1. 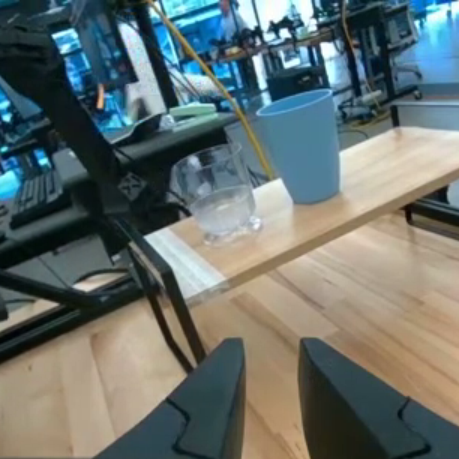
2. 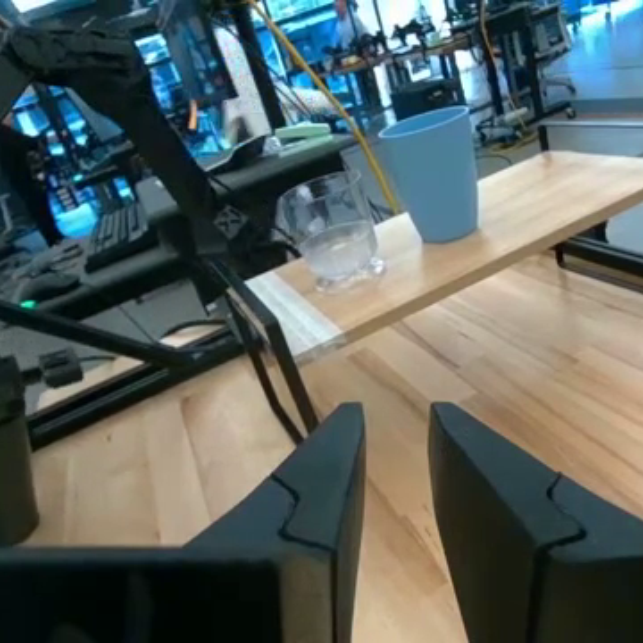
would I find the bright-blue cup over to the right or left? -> right
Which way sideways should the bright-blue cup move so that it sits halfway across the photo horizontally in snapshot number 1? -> left
